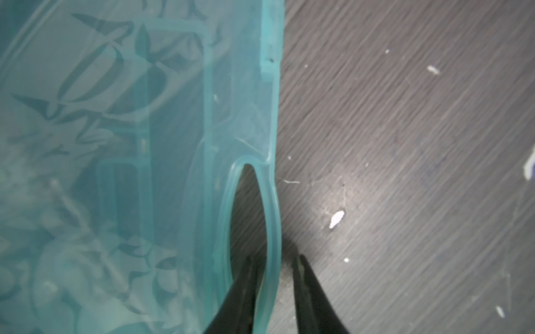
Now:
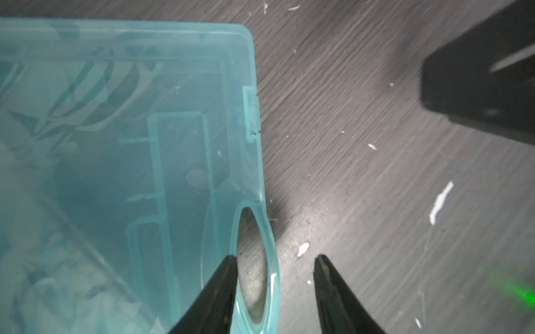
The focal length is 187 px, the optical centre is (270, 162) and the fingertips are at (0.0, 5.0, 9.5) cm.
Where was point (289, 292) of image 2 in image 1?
[321, 273]
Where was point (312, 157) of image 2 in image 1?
[343, 93]
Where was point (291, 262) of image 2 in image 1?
[322, 235]
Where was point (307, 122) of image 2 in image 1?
[333, 43]
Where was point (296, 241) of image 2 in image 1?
[327, 208]
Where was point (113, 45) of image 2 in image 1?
out of view
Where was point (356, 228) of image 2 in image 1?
[410, 188]
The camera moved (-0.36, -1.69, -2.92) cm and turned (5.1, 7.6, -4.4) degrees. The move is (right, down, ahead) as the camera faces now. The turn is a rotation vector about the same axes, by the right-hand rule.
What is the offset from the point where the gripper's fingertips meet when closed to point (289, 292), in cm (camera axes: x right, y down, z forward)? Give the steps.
Match in image 1: (321, 273)
Lens distortion: small
Without the rotation = (321, 273) rotated by (-5.1, -7.6, 4.4) degrees = (288, 297)
Shift in y = 297 - 292 = 5 px, too small to triangulate
Estimated depth ~ 12.5 cm
Right of the camera ~ 1.3 cm
Down from the camera ~ 8.2 cm
From the fingertips = (right, down, depth) - fingertips = (1.3, 8.2, 12.5) - (0.0, 5.0, 9.5) = (1.3, 3.2, 3.0) cm
Between the fingers? no
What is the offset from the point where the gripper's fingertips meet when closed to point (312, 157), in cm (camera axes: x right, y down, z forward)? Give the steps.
Match in image 1: (343, 93)
Lens distortion: small
Without the rotation = (343, 93) rotated by (-5.1, -7.6, 4.4) degrees = (318, 118)
Shift in y = 118 - 157 = -39 px
Pixels from centre = 118 - 162 = -44 px
Depth = (focal length * move down - pixels from centre * move ahead) / shift = (187 * (-1.69) - (-44) * (-2.92)) / (-39) = (-316.03 - 128.48) / (-39) = -444.51 / (-39) = 11.4 cm
Right of the camera = (x - centre x) * depth / focal length = (312 - 270) * 11.4 / 187 = 2.6 cm
Down from the camera = (y - centre y) * depth / focal length = (157 - 162) * 11.4 / 187 = -0.3 cm
From the fingertips = (right, down, depth) - fingertips = (2.6, -0.3, 11.4) - (0.0, 5.0, 9.5) = (2.6, -5.3, 1.9) cm
Between the fingers? no
